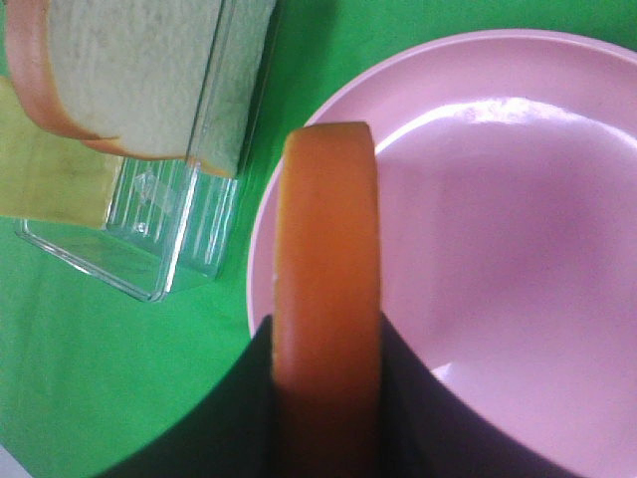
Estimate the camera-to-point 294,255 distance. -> about 0.090 m
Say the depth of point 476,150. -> about 0.204 m
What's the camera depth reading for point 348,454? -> about 0.081 m
